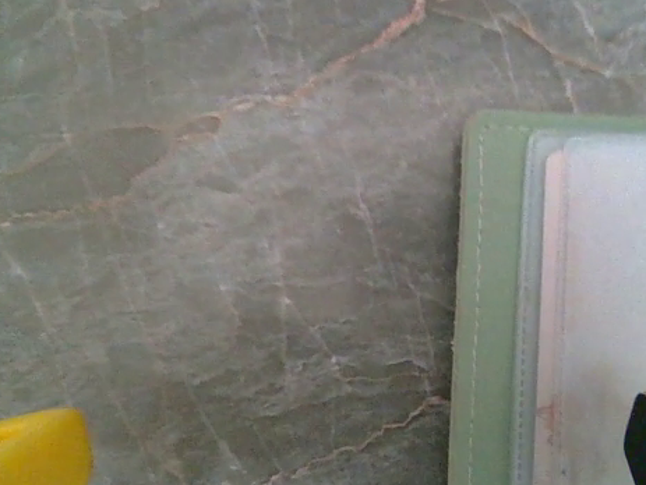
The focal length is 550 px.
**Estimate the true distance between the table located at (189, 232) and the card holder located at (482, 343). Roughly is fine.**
7 centimeters.

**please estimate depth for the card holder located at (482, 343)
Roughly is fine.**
12 centimeters.

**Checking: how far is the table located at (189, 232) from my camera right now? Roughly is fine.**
13 centimeters.

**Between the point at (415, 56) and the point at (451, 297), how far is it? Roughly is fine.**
5 centimeters.

